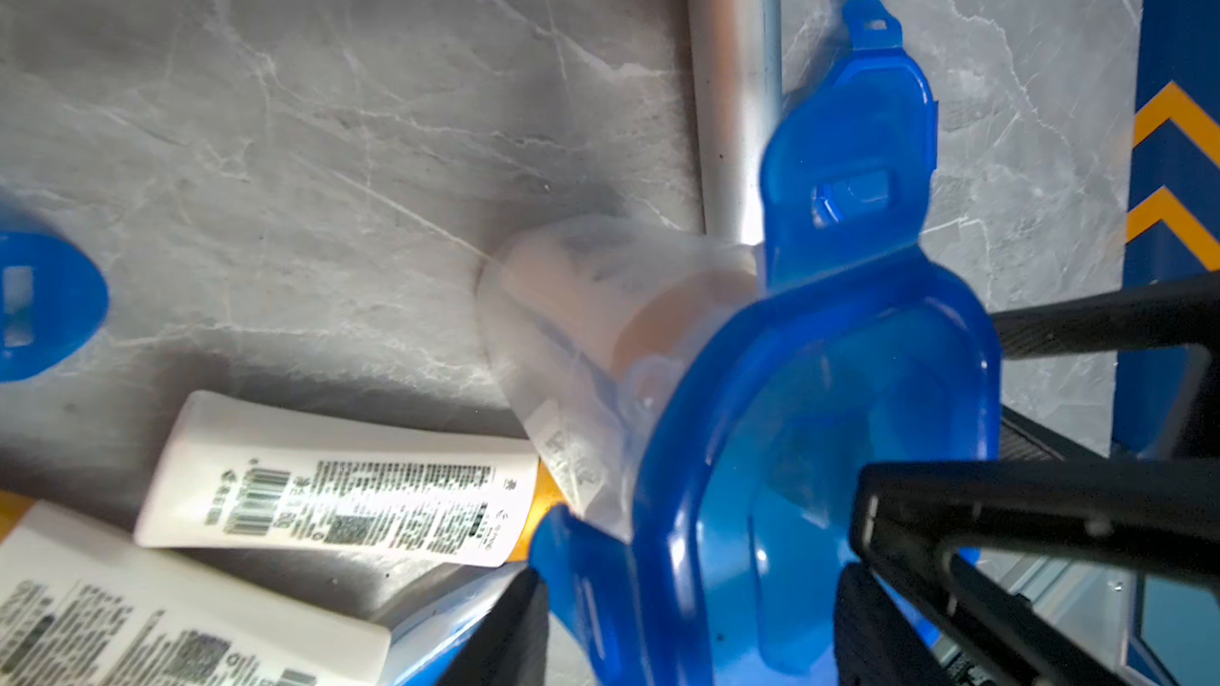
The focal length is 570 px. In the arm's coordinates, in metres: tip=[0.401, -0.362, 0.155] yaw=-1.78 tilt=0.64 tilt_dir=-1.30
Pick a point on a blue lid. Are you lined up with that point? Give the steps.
Blue lid: pixel (28, 303)
Where the gripper would land if it went straight down: (696, 595)
Error right in the picture ≈ -0.108 m
Error up in the picture ≈ 0.035 m
Picture right, in the arm's axes = (cos(yaw), sin(yaw)) = (cos(-1.78), sin(-1.78)) = (-0.208, -0.978)
Picture up, in the arm's axes = (-sin(yaw), cos(yaw)) = (0.978, -0.208)
Move = error right × picture right + error up × picture up = -0.108 × (-0.208, -0.978) + 0.035 × (0.978, -0.208) = (0.057, 0.098) m
Goal = tip + move = (0.401, -0.362) + (0.057, 0.098) = (0.458, -0.264) m
Distance to move = √(0.057² + 0.098²) = 0.113 m
Lined up (within 0.02 m)? 0.113 ≥ 0.02, so no
